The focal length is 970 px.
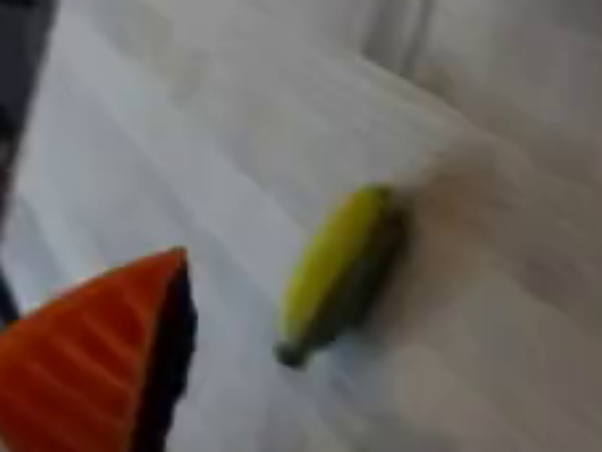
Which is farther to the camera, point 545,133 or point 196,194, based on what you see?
point 196,194

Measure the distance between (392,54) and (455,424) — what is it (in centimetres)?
16.7

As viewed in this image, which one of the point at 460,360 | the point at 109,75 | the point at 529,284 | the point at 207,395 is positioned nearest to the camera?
the point at 529,284

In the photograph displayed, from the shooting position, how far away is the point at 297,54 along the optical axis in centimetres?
50.6

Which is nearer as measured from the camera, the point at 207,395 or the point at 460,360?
the point at 460,360

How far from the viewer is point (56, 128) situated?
0.863 m

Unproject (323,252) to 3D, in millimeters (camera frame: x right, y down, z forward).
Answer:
(10, 11, 407)

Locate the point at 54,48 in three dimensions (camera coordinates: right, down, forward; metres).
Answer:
(-0.222, -0.161, 0.902)

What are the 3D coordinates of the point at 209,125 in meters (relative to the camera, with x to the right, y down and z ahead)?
(-0.054, -0.060, 0.589)

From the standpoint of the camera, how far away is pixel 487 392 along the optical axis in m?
0.352

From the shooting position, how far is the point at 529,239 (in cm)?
34.0

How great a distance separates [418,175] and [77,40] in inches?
20.40

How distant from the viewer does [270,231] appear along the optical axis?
50.7cm

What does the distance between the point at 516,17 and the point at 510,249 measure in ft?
0.290

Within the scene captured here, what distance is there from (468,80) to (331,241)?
0.088 meters

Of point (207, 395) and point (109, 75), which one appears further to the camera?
point (109, 75)

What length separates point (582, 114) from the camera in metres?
0.324

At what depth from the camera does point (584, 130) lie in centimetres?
32.2

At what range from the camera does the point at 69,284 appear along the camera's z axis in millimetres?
783

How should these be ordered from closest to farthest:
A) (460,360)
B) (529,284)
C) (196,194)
1. (529,284)
2. (460,360)
3. (196,194)

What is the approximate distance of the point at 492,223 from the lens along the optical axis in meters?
0.358

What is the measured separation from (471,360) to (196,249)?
10.32 inches

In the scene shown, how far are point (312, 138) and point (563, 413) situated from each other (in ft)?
0.697
